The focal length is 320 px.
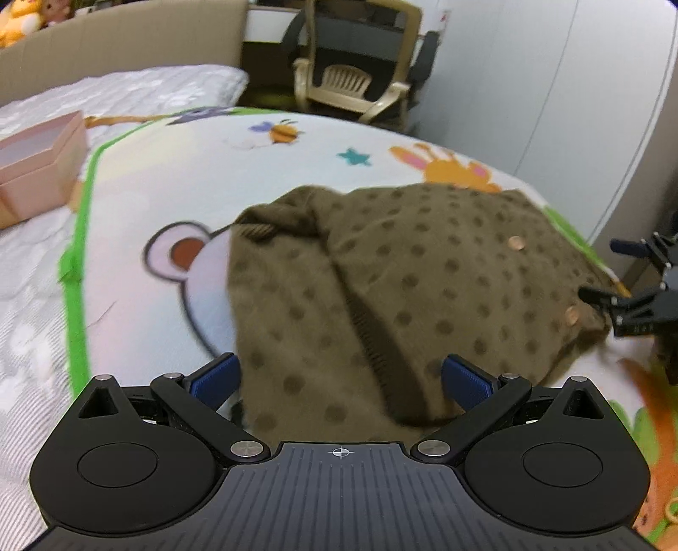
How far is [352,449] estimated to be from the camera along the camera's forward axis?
0.061 m

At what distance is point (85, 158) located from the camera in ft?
0.960

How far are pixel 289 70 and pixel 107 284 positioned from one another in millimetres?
1621

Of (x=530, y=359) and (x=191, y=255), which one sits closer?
(x=530, y=359)

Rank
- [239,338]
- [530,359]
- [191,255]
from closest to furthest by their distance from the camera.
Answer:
[239,338] < [530,359] < [191,255]

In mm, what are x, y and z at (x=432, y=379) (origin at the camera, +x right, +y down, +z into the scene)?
(43, 47, 140)

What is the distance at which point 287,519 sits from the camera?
0.133ft

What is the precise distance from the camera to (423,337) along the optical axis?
152mm

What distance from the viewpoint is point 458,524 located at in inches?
1.49

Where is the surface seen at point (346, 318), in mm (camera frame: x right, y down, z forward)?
(3, 21, 168)

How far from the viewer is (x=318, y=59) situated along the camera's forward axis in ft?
3.608

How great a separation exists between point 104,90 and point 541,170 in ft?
4.642

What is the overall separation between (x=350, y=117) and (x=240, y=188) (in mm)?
1049

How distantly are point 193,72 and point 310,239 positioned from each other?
3.255 feet

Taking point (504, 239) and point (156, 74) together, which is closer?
point (504, 239)

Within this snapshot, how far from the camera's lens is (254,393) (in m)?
0.125

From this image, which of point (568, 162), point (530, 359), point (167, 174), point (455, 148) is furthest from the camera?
point (455, 148)

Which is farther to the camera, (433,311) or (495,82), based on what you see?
(495,82)

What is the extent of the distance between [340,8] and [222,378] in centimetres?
132.3

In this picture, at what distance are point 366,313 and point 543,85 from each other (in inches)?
43.53

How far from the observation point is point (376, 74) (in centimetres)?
107.8

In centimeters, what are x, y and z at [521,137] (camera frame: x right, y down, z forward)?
(63.4, -49.8, 89.9)

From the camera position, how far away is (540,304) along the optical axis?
19.5 centimetres
